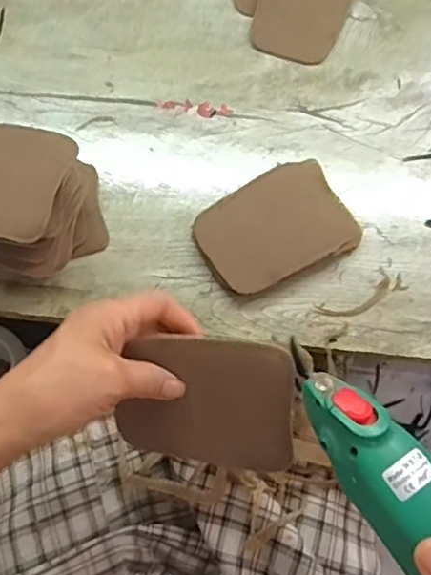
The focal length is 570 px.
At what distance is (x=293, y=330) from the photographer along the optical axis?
1.501 feet

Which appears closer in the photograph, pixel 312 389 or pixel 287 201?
pixel 312 389

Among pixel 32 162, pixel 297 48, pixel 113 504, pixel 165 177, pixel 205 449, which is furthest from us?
pixel 297 48

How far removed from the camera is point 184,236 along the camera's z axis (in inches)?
19.17

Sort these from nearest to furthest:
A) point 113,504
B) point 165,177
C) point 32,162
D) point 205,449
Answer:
point 205,449, point 32,162, point 113,504, point 165,177

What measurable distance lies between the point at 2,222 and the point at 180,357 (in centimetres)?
16.1

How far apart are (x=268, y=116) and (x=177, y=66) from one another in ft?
0.347

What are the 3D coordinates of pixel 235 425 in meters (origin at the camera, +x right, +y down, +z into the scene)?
(0.012, 0.085, 0.354)

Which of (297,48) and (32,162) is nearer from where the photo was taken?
(32,162)

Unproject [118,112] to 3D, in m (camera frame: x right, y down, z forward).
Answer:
(-0.091, -0.165, 0.536)

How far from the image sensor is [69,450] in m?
0.452

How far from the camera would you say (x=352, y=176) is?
51.0 cm

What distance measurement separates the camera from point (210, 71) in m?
0.553

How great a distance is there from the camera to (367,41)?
0.569m

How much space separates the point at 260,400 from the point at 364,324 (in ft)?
0.509

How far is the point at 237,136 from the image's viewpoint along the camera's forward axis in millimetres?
524

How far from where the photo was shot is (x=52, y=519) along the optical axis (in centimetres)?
43.5

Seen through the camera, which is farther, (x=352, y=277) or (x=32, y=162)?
(x=352, y=277)

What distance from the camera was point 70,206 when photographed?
0.442 metres

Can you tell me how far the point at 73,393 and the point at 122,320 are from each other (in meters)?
0.052

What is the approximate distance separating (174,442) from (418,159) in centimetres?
33.6

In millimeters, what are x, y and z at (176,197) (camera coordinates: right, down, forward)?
(-34, -78, 499)

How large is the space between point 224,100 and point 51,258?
23.1 cm
